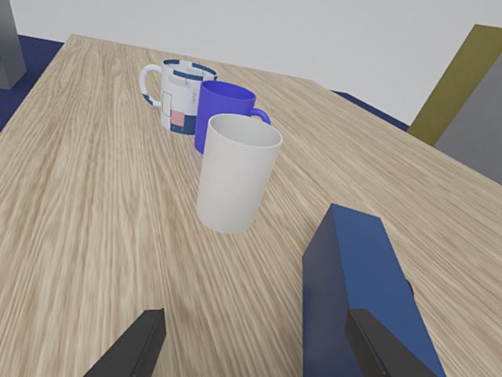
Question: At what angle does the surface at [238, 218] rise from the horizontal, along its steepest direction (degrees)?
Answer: 88

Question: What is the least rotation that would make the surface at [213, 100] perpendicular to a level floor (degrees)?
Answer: 0

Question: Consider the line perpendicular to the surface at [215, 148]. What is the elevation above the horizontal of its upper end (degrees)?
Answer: 0

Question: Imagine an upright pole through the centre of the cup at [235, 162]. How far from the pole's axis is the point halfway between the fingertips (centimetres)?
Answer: 15.6

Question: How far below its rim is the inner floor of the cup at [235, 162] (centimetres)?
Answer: 9.5

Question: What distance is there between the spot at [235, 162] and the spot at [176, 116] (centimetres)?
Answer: 22.4

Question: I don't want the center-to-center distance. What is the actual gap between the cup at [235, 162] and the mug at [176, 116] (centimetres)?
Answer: 14.9

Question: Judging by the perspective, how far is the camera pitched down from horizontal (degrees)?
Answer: 34

